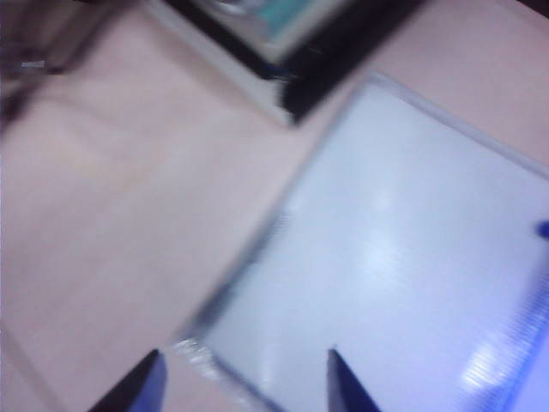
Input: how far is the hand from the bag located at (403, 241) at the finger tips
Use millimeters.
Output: It measures 275 millimeters.
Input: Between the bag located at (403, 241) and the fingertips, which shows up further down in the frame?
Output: In the frame, the fingertips appear further down.
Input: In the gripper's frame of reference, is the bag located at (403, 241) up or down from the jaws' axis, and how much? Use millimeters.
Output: Move the gripper 114 millimeters down.
